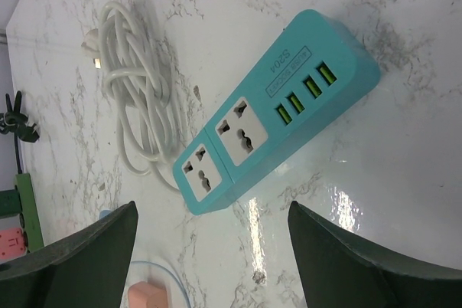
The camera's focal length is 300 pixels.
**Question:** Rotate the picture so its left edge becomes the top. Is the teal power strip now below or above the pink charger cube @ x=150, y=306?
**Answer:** Below

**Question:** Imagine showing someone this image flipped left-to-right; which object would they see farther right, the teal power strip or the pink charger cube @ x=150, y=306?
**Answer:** The pink charger cube

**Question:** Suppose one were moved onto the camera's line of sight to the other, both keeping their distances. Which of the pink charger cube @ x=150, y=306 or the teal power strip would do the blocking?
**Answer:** The teal power strip

